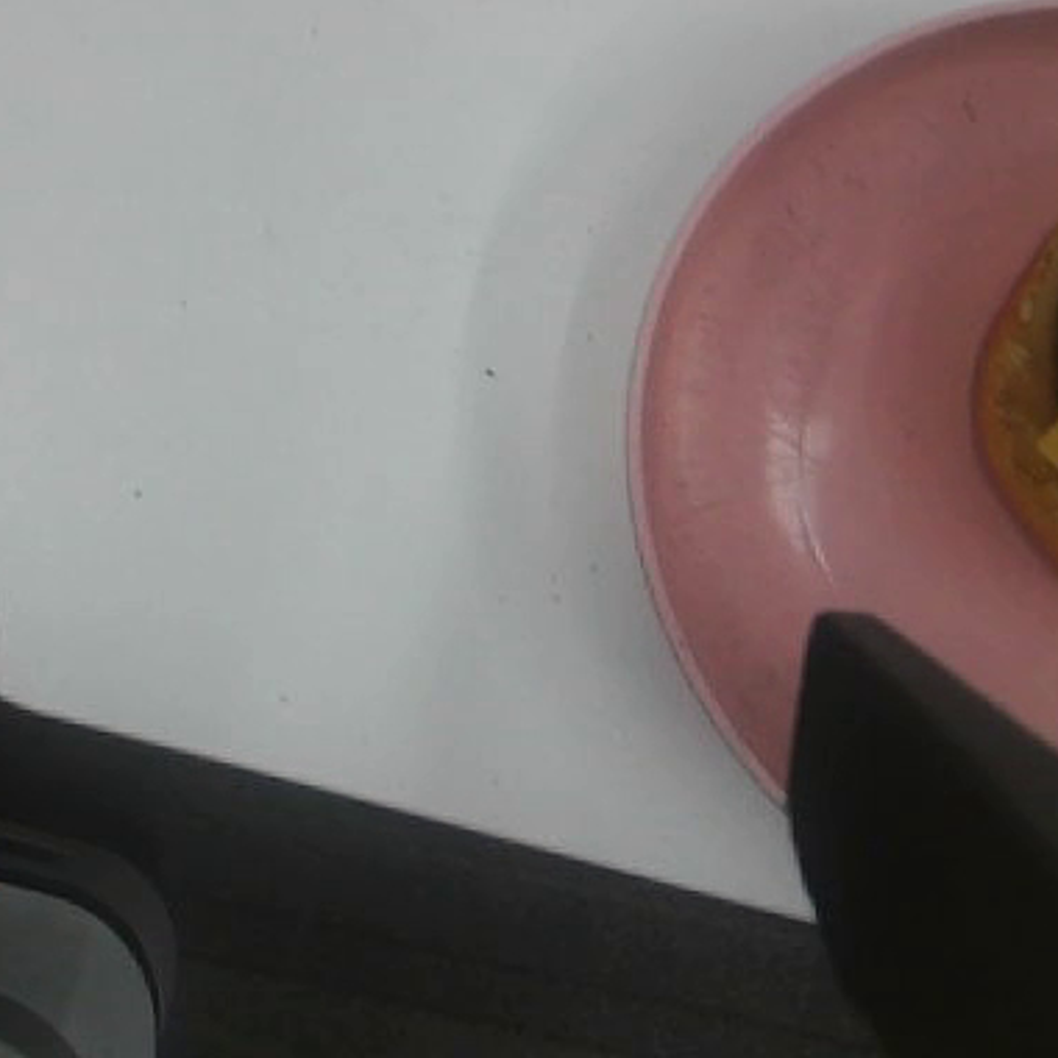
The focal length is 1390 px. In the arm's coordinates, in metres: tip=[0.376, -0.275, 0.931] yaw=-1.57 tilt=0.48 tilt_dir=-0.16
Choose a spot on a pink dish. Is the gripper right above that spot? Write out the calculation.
Pink dish: at (828, 421)
Spot straight below the gripper: (322, 572)
Gap right in the image ≈ 0.109 m
Gap up in the image ≈ 0.033 m
Image right, in the arm's axes = (cos(yaw), sin(yaw)) = (cos(-1.57), sin(-1.57)) = (0.001, -1.000)
Image up, in the arm's axes = (-sin(yaw), cos(yaw)) = (1.000, 0.001)
Move = gap right · image right + gap up · image up = 0.109 · (0.001, -1.000) + 0.033 · (1.000, 0.001) = (0.033, -0.109) m
New position = tip + move = (0.376, -0.275) + (0.033, -0.109) = (0.409, -0.384) m
Length of the move = √(0.033² + (-0.109)²) = 0.114 m
Lined up (within 0.02 m)? 0.114 ≥ 0.02, so no
